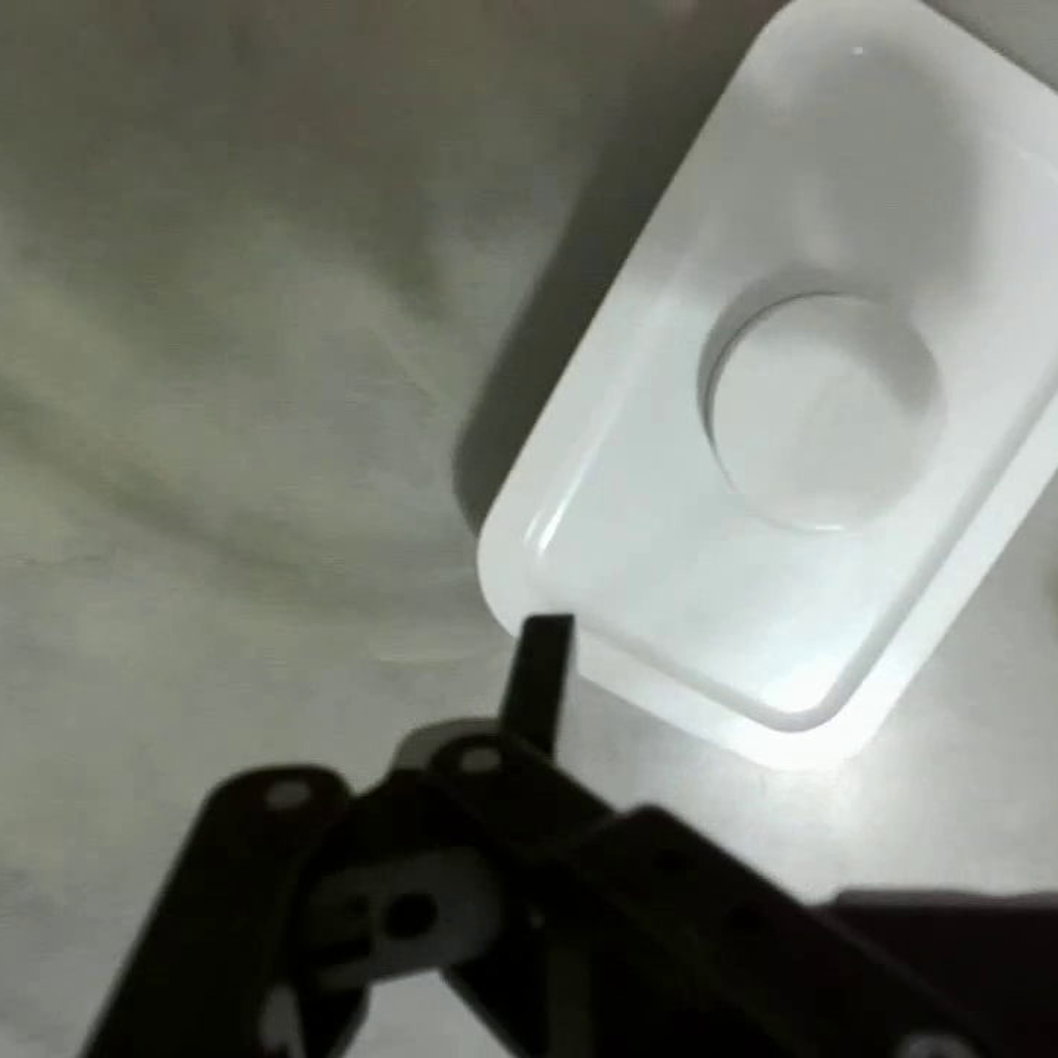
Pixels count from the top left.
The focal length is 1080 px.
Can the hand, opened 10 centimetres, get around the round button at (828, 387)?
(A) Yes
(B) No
A
